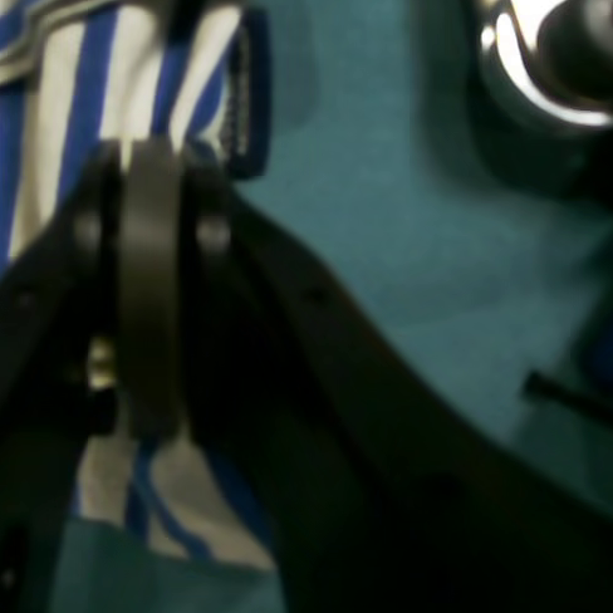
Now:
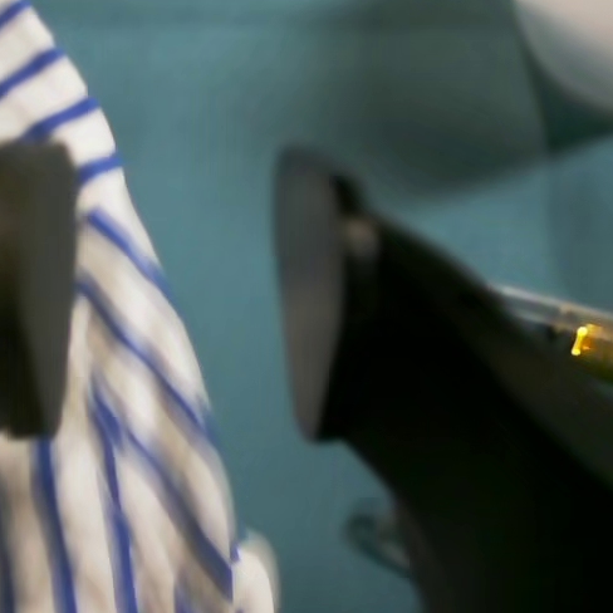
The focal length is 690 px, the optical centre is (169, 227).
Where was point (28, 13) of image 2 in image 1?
out of view
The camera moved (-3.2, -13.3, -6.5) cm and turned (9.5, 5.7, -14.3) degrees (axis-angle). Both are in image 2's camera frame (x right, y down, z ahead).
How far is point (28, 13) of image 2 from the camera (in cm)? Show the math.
Match in image 1: out of view, so can't triangulate
Depth by eye ≈ 20.8 cm
